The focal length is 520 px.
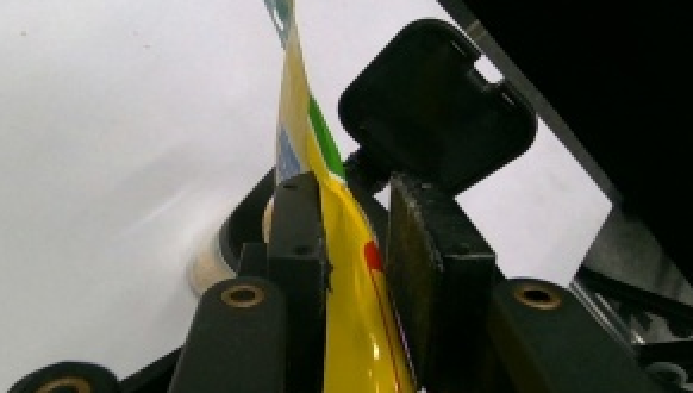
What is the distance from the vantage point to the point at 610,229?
151.6 cm

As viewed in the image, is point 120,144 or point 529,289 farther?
point 120,144

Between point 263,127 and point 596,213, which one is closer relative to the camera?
point 263,127

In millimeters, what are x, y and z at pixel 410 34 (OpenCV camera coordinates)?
(26, -66, 217)

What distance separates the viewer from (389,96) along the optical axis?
0.778 ft

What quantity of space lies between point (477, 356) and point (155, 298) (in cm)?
22.6

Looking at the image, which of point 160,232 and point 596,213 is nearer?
point 160,232

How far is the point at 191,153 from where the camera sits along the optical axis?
309 mm

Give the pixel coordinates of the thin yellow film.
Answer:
(360, 317)

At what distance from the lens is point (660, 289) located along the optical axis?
1.52 meters

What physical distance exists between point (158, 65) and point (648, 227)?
147.7 cm

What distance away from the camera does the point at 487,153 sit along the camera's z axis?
23.1 centimetres

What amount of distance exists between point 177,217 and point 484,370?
24.2 centimetres

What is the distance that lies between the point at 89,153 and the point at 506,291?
0.865 feet

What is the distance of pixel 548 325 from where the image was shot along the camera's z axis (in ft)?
0.23

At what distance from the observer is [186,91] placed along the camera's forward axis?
0.32 metres

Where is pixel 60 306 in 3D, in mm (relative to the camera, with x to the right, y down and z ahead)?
(-143, 55, 246)

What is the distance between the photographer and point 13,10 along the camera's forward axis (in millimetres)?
284
